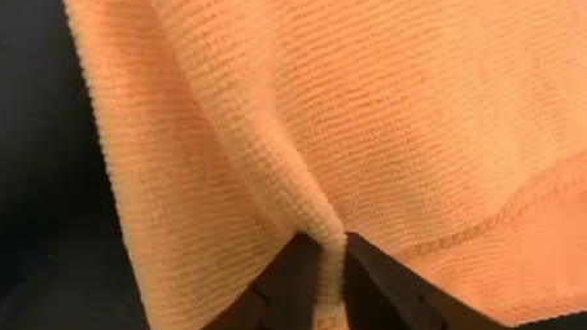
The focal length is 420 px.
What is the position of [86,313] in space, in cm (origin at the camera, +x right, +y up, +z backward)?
(-5.2, -3.7, -10.3)

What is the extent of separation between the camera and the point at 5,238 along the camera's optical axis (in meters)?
0.09

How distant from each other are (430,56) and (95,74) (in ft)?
0.26

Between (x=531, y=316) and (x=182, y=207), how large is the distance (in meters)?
0.11

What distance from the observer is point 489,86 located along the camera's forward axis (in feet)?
0.39

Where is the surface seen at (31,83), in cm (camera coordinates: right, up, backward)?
(-5.5, 1.7, -8.8)

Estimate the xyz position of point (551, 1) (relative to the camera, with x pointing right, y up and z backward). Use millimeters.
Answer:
(73, 46, -120)

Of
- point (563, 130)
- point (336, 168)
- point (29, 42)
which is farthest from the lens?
point (563, 130)

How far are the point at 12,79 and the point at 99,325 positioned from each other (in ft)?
0.20

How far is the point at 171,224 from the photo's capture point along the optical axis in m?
0.10

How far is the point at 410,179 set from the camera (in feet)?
0.37

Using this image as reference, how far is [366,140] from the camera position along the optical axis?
10.7cm

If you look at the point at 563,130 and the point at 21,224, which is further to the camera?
the point at 563,130

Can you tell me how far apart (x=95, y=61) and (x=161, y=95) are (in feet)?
0.05

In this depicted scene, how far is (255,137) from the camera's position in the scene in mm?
93

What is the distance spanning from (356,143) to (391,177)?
0.56 inches

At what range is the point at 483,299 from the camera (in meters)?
0.13

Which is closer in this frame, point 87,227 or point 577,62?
point 87,227

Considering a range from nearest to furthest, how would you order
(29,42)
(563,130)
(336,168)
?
1. (29,42)
2. (336,168)
3. (563,130)

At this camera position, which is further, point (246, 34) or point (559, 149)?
point (559, 149)

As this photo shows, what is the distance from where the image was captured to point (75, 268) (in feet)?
0.33

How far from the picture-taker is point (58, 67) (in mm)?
89
